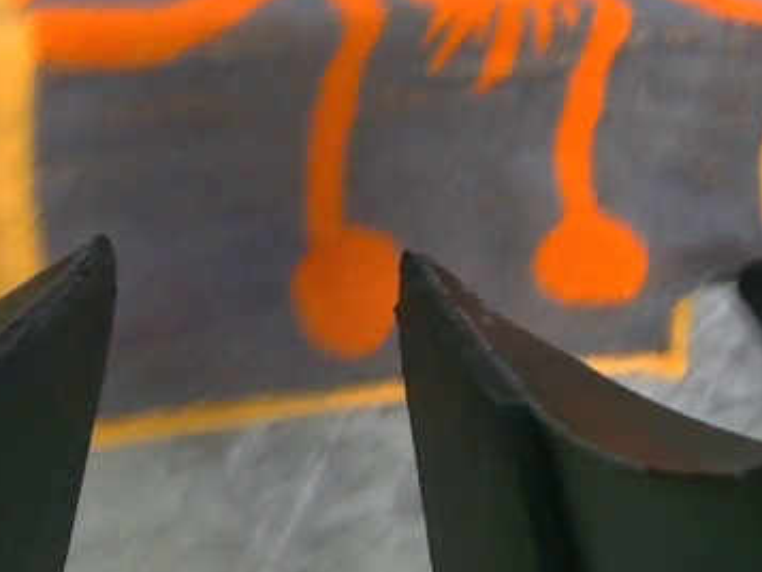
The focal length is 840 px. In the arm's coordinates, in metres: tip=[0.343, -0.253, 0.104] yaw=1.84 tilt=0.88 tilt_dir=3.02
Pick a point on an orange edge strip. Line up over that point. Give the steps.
Orange edge strip: pixel (3, 246)
Where the gripper would land: (151, 213)
Gap right in the image ≈ -0.034 m
Gap up in the image ≈ -0.008 m
Image right, in the arm's axes = (cos(yaw), sin(yaw)) = (cos(1.84), sin(1.84)) = (-0.266, 0.964)
Image up, in the arm's axes = (-sin(yaw), cos(yaw)) = (-0.964, -0.266)
Move = gap right × image right + gap up × image up = -0.034 × (-0.266, 0.964) + (-0.008) × (-0.964, -0.266) = (0.017, -0.031) m
Goal = tip + move = (0.343, -0.253) + (0.017, -0.031) = (0.360, -0.284) m
Distance to move = √(0.017² + (-0.031)²) = 0.035 m
Lined up before the move (within 0.02 m)? 0.035 ≥ 0.02, so no
